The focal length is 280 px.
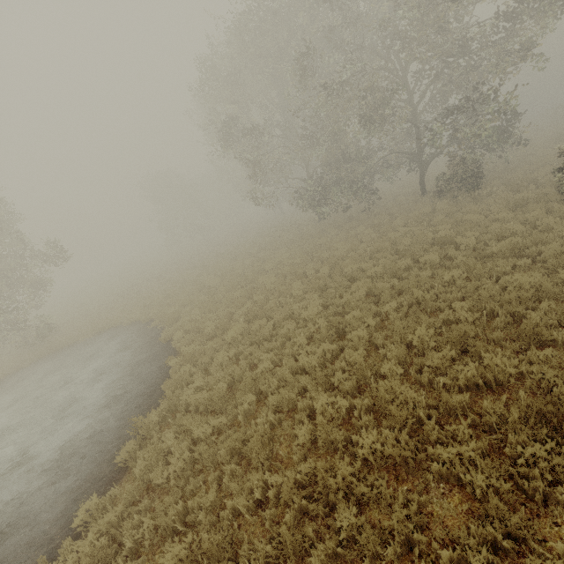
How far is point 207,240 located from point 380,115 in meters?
34.7

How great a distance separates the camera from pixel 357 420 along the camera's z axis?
5.28 m

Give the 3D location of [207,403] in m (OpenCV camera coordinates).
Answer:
(-1.91, 3.12, 7.25)

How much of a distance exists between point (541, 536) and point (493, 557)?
760 mm

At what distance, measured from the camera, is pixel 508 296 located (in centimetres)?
667

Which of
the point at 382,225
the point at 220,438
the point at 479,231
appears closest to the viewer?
the point at 220,438

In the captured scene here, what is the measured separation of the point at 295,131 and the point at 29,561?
21.8 m

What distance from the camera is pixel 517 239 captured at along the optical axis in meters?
9.13

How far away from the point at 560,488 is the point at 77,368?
57.4 ft

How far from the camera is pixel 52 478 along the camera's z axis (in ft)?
24.3

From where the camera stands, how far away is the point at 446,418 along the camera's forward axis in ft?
16.8

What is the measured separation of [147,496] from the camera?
5.80 m

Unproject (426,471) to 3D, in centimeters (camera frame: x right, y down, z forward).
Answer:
(219, 289, 429)

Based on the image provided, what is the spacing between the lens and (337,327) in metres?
8.52

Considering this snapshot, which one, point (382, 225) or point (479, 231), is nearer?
point (479, 231)

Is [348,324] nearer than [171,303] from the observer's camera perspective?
Yes

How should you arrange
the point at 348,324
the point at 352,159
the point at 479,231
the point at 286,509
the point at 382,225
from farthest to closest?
1. the point at 352,159
2. the point at 382,225
3. the point at 479,231
4. the point at 348,324
5. the point at 286,509

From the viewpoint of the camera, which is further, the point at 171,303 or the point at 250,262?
the point at 250,262

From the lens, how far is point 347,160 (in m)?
19.8

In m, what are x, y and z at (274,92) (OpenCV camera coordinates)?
(-0.65, -16.39, 24.45)
